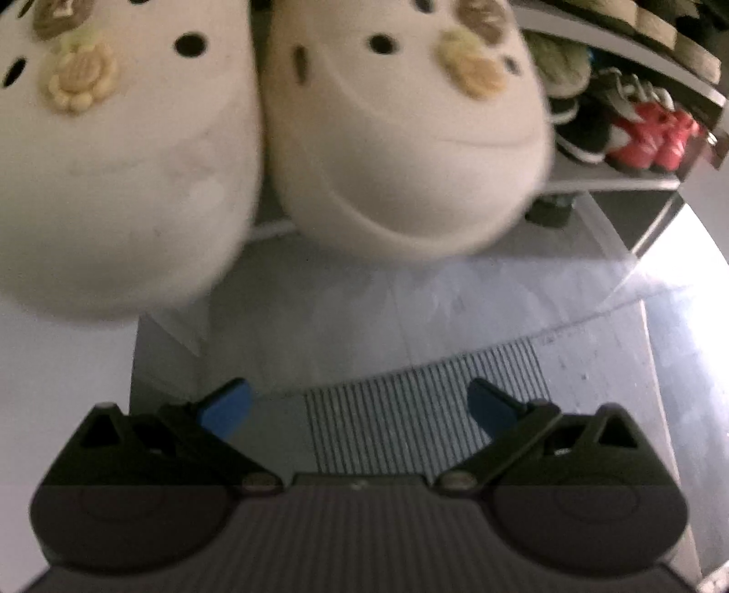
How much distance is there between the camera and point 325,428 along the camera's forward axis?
37.9 centimetres

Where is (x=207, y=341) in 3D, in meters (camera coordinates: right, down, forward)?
(-0.222, 0.058, 0.439)

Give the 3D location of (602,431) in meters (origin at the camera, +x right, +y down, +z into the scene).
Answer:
(0.064, 0.035, 0.070)

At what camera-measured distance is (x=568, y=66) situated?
8.16 inches

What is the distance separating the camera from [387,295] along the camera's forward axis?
0.466 m

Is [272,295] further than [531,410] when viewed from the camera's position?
Yes

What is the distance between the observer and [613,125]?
0.283 metres

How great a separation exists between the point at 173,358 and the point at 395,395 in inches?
10.96

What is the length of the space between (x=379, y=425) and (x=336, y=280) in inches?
8.28

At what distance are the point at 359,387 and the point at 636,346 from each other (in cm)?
44.0

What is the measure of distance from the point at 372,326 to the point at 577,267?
355mm

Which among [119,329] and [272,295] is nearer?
[119,329]

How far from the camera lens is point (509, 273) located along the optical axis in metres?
0.478

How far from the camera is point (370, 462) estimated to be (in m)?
0.357

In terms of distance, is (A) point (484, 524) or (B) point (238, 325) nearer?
(A) point (484, 524)

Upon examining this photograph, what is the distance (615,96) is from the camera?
10.42 inches

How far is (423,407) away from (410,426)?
2.8cm

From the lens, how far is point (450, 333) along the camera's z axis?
0.435 meters

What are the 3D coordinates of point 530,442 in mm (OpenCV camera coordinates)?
(41, 36, 72)

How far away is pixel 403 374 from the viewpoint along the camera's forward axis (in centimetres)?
40.8

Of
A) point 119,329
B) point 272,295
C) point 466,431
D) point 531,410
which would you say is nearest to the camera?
point 531,410

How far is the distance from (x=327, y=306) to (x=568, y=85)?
0.394 metres

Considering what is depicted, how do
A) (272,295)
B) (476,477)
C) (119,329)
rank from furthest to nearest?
(272,295) → (119,329) → (476,477)
